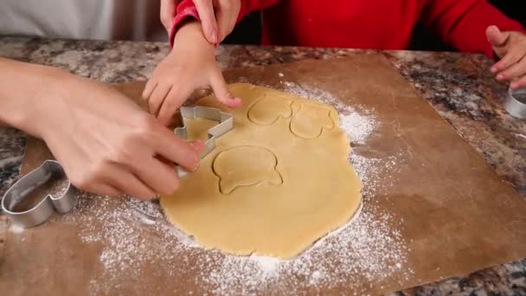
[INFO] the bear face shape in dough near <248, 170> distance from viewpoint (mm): 526
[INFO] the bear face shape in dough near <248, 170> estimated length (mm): 61
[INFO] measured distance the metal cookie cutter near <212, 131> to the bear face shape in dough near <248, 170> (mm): 57
